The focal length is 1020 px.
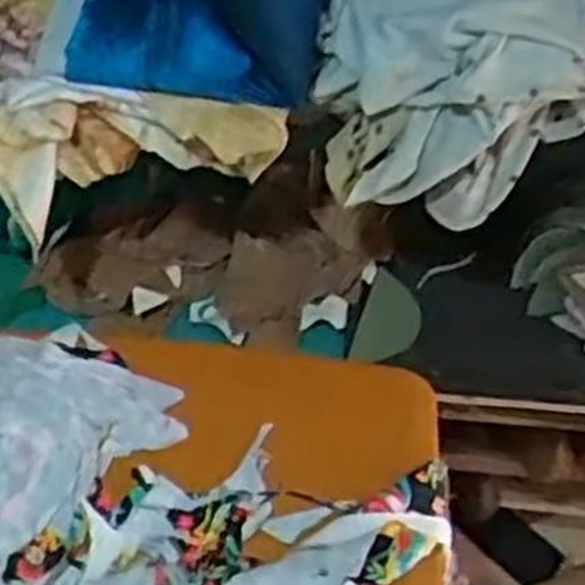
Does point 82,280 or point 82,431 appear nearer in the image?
point 82,431

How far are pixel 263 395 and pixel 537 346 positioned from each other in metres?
0.256

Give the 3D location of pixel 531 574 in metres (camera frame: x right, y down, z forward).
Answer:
(0.309, 0.368, 1.369)

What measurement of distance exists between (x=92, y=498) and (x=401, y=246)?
0.397m

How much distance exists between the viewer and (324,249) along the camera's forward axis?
93.7 centimetres

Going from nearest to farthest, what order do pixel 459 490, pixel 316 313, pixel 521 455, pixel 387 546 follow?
pixel 387 546
pixel 316 313
pixel 521 455
pixel 459 490

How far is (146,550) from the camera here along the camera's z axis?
2.240 ft

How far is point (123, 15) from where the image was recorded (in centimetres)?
73.3

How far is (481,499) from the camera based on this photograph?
4.104ft

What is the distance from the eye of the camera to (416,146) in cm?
72.6

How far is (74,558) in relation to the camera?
67.8 cm

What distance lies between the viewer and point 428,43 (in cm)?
68.8

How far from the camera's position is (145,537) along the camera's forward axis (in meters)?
0.688

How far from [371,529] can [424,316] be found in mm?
295

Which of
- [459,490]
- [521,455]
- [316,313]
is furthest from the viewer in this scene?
[459,490]

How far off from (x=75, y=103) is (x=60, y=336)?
0.186 m

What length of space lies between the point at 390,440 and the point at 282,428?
8.2cm

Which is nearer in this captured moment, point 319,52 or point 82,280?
point 319,52

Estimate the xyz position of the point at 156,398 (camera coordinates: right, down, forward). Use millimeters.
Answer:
(-102, 80, 763)

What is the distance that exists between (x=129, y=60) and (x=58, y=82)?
0.174 ft

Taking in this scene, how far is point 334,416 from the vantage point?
2.566 feet

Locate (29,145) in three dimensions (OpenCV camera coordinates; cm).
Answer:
(-19.7, -11.0, 75.1)

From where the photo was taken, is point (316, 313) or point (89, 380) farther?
point (316, 313)
